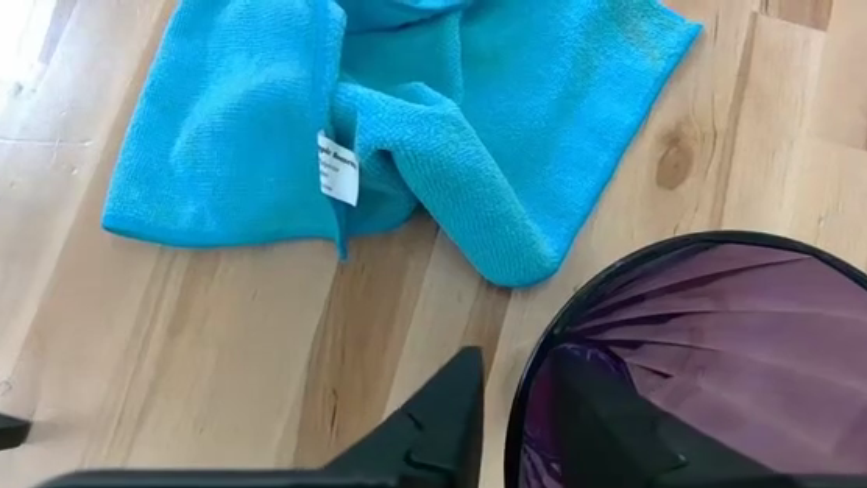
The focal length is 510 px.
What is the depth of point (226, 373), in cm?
24.6
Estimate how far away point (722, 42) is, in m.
0.279
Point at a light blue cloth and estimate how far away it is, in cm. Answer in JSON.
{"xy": [485, 102], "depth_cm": 25.9}
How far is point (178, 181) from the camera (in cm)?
24.0
